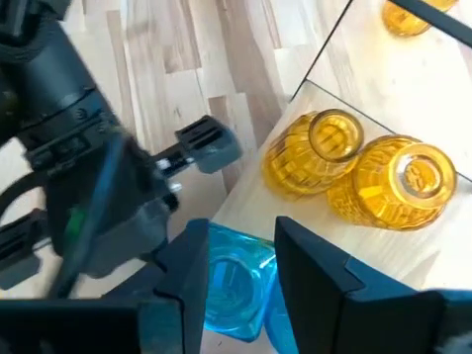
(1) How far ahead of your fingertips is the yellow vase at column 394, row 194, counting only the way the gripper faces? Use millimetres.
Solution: 102 mm
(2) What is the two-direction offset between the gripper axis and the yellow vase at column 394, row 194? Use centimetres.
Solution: right by 11.2 cm, then down by 3.2 cm
